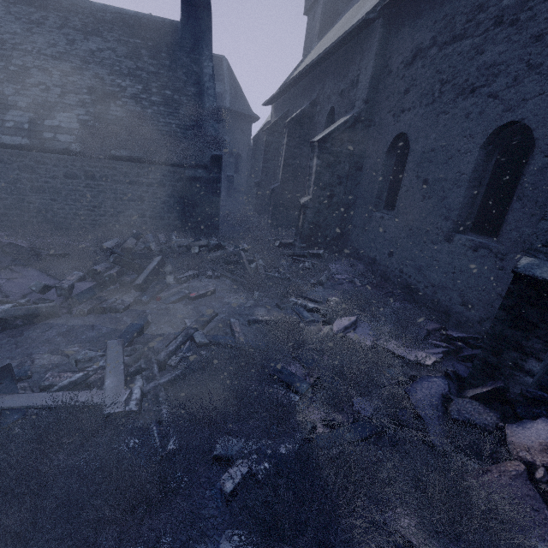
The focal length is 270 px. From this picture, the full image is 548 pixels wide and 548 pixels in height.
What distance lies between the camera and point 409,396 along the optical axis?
3480mm

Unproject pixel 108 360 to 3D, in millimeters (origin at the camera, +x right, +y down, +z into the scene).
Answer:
(-2333, 1224, 3857)

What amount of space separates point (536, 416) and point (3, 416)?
19.6ft

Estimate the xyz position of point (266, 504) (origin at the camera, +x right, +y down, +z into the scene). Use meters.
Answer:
(-0.06, 2.01, 2.39)

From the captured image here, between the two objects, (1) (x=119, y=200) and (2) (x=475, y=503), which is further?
(1) (x=119, y=200)

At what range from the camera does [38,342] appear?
432cm

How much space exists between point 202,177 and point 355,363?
8.28 m

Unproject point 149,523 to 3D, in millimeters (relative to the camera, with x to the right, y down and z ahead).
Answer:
(-962, 1927, 2115)

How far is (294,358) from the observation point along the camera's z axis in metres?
4.48

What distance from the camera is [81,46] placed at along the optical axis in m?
10.9

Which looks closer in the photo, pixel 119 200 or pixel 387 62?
pixel 387 62

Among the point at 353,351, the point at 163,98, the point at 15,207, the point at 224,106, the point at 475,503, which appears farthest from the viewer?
the point at 224,106

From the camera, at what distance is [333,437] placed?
123 inches

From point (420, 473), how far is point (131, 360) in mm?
3800

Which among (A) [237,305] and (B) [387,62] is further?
(B) [387,62]

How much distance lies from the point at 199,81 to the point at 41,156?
22.3ft

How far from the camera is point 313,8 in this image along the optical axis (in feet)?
62.0

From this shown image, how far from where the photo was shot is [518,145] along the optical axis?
182 inches

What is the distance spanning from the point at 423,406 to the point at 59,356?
5.10 meters

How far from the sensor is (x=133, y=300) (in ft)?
18.7

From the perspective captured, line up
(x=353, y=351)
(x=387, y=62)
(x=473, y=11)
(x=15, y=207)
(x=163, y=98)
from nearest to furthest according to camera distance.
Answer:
(x=353, y=351) → (x=473, y=11) → (x=387, y=62) → (x=15, y=207) → (x=163, y=98)

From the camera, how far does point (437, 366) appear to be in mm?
4277

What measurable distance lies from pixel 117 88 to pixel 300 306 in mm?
10972
